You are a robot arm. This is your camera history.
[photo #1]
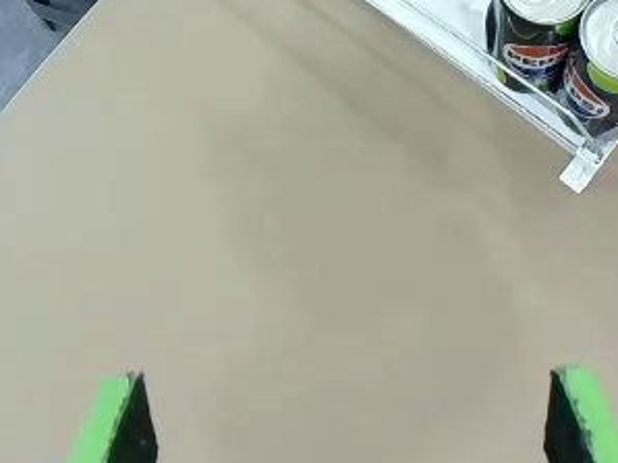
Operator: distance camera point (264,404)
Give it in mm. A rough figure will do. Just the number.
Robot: 493
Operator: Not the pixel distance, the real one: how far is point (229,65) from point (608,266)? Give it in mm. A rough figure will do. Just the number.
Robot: 303
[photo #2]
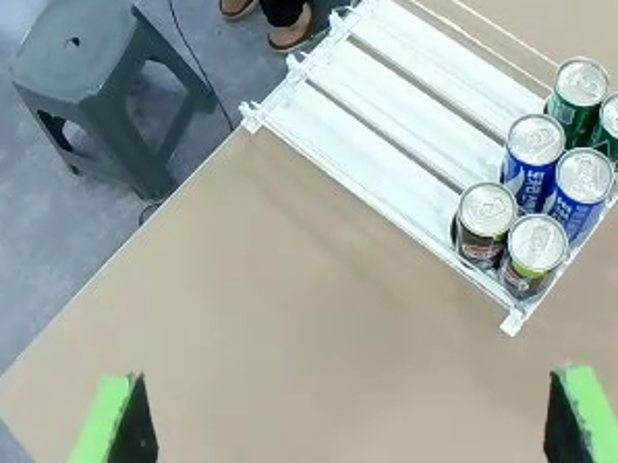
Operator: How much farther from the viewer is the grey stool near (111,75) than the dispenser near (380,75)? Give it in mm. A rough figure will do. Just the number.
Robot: 635
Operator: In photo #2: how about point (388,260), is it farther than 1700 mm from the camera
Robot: No
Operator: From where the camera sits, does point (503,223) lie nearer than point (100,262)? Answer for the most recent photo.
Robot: Yes
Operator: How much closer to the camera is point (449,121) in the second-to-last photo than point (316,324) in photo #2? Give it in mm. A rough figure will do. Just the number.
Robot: 260
